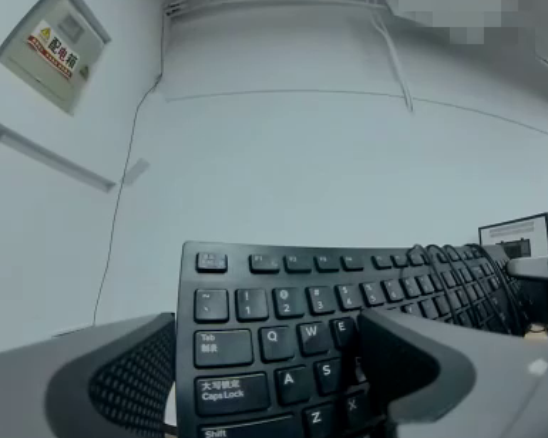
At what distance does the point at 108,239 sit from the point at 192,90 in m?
0.312

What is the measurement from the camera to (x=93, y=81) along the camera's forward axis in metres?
0.238

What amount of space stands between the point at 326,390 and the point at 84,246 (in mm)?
467

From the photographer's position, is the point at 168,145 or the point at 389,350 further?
the point at 168,145

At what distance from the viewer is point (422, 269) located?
127 millimetres

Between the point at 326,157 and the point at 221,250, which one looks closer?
the point at 221,250

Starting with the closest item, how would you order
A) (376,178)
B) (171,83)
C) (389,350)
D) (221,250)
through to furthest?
(389,350), (221,250), (171,83), (376,178)

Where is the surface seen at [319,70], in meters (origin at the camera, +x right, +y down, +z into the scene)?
(0.083, -0.269, 0.334)

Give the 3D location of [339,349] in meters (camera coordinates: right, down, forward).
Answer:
(0.031, 0.063, 0.094)

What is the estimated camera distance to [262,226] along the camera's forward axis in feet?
1.330

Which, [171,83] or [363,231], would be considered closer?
[171,83]

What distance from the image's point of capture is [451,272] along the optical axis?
13.2 centimetres

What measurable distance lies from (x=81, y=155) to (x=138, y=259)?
20.5 centimetres

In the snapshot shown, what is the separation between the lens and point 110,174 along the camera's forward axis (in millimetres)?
308

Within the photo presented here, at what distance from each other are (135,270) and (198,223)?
0.470ft

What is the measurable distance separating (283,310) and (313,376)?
3.3 centimetres

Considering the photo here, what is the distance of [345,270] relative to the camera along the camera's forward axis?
11.5cm

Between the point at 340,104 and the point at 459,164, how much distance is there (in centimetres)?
40.9

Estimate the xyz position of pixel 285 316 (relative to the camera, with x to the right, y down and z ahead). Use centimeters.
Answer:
(0.5, 4.6, 9.7)

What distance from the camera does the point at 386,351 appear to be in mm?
73

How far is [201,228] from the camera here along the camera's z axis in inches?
14.75

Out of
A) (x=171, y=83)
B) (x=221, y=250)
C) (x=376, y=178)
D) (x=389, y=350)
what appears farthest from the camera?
(x=376, y=178)

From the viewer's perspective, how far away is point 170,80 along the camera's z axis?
0.299 metres
